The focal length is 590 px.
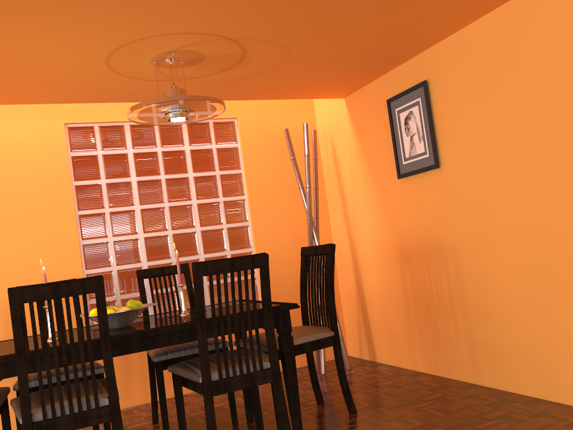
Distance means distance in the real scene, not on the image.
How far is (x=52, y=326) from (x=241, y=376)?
0.67 m

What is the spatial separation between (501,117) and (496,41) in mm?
335

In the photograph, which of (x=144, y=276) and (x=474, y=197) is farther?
(x=144, y=276)

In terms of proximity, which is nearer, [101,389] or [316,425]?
[101,389]

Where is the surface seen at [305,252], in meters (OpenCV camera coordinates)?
(0.10, 0.19, 2.97)

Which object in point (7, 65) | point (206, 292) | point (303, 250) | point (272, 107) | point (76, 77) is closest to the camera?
point (7, 65)

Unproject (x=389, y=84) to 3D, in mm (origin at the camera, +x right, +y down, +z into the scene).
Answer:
(586, -737, 3324)

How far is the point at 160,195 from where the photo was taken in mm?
3696

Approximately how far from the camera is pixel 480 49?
2.66 meters

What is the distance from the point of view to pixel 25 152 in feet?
11.1

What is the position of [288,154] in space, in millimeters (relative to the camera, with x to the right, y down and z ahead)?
(12, -420, 4060)

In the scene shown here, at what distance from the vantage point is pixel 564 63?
2.26m

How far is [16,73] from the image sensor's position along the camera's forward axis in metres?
2.58

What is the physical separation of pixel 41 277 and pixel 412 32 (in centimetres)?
240

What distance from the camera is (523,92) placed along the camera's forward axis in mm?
2461

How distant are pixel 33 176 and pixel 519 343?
2743 mm

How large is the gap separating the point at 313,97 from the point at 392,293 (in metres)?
1.30

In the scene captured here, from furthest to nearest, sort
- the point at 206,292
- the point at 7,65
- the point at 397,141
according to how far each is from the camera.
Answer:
1. the point at 206,292
2. the point at 397,141
3. the point at 7,65

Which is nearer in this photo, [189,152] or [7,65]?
[7,65]

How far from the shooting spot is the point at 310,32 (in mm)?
2547

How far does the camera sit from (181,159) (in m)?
3.77

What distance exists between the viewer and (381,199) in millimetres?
3517

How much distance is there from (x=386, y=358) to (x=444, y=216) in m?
1.11
